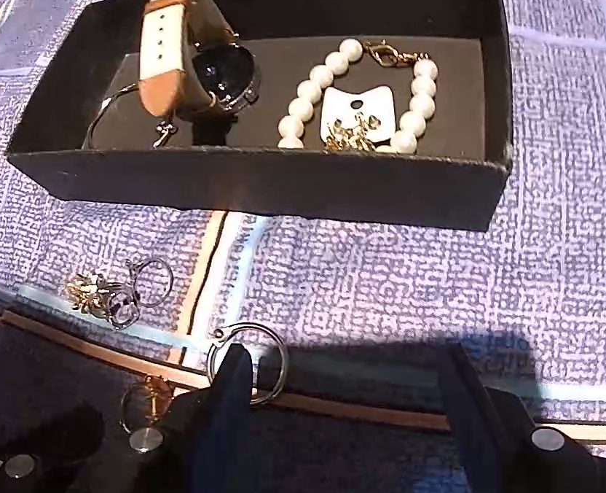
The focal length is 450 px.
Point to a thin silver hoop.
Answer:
[250, 362]

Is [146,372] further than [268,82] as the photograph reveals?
No

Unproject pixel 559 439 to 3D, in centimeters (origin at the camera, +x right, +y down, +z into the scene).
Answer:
(4.9, 3.8, 7.0)

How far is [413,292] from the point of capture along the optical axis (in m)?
0.14

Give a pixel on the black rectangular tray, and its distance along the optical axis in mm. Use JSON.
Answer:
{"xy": [269, 192], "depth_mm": 150}

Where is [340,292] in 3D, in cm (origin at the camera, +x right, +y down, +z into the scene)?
(1.3, 1.5, 15.0)

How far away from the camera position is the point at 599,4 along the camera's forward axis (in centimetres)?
16.2

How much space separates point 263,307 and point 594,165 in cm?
13.3

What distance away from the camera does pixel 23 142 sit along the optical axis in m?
0.17

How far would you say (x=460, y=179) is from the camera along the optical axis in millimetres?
117

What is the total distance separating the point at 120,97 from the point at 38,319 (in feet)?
0.39

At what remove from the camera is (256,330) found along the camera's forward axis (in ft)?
0.50

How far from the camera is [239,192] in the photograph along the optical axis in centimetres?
15.5

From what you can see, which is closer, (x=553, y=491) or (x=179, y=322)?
(x=553, y=491)

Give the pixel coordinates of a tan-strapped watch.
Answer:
[197, 72]

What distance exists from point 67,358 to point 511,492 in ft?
0.55

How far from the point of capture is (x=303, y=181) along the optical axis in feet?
0.45

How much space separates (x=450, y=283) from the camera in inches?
5.57

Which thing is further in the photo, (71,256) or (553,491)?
(71,256)

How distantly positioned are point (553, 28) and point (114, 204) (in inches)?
8.53
